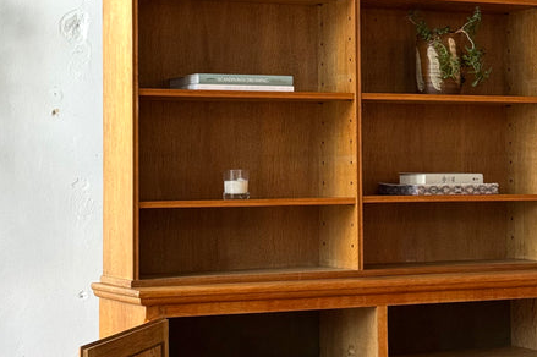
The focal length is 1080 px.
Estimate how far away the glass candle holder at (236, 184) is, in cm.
398.4
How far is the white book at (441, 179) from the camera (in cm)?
424.2
